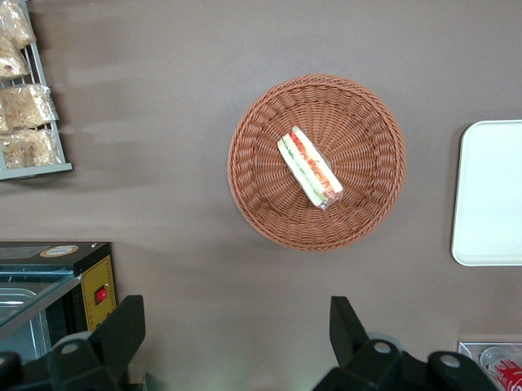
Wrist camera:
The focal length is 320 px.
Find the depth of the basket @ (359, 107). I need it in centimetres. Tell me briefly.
Roughly 52.2 cm from the viewpoint.

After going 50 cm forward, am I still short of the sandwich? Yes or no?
No

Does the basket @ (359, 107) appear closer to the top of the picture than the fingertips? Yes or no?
Yes.

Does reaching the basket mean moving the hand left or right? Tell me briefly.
Right for the basket.

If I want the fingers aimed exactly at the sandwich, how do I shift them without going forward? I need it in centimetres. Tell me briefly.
Just 8.8 cm to the right and 4.6 cm up.

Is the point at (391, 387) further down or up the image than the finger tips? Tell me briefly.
The point at (391, 387) is further down in the image.

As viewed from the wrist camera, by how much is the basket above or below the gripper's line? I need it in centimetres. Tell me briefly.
14.4 cm up relative to the gripper axis.

